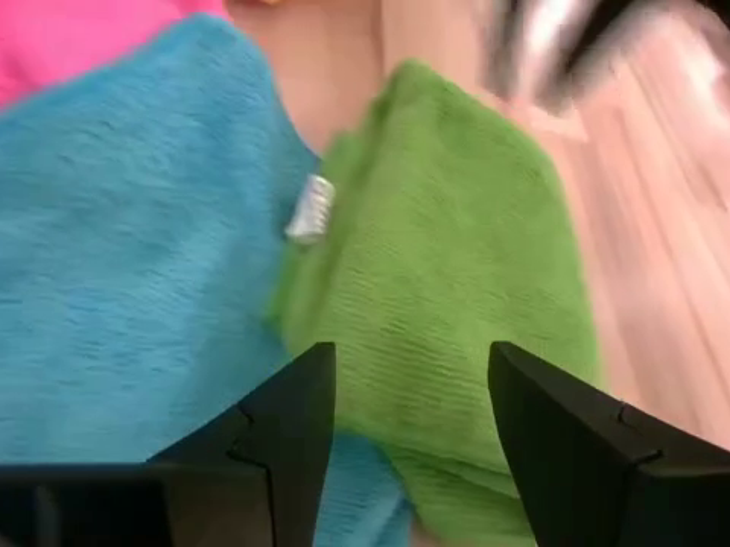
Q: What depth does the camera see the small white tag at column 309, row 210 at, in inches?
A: About 6.7 in
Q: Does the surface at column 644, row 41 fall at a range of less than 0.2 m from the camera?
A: No
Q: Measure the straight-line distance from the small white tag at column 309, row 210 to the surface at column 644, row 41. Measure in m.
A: About 0.411 m
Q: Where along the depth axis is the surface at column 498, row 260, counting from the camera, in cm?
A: About 16.4 cm
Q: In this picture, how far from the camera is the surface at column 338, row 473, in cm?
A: About 13.1 cm
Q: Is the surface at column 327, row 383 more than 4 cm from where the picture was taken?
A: Yes
